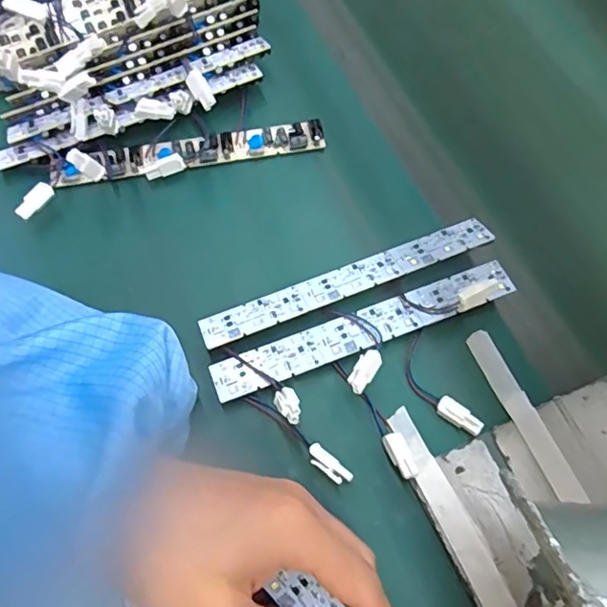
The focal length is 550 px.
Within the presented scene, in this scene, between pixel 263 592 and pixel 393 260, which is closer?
pixel 263 592

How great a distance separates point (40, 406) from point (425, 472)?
0.660 feet

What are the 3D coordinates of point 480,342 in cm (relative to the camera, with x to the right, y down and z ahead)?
(11.0, 2.4, 33.9)

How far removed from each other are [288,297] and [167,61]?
8.04 inches

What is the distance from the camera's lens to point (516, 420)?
0.32 meters

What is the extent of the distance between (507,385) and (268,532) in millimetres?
174

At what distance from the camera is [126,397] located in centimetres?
23.5

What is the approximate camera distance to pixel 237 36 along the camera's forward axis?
0.41m

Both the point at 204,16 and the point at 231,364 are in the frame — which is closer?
the point at 231,364

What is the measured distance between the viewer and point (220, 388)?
12.29 inches

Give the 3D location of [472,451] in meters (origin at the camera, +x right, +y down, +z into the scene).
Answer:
(0.095, 0.083, 0.308)

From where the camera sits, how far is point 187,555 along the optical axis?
0.731 feet

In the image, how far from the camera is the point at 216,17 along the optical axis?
0.42m

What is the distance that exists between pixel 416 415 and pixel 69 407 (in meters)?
0.19

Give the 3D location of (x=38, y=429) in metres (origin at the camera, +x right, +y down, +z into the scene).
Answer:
(-0.121, 0.058, 0.250)

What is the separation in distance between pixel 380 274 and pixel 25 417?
209 mm

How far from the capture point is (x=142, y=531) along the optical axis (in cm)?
22.4

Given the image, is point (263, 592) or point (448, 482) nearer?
point (263, 592)

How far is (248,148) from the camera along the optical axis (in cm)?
38.9

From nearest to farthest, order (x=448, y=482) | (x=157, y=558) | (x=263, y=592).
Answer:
(x=157, y=558), (x=263, y=592), (x=448, y=482)

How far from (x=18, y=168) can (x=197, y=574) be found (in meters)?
0.29

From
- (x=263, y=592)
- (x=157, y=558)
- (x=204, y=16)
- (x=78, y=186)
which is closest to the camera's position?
(x=157, y=558)

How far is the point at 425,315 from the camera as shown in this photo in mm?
332
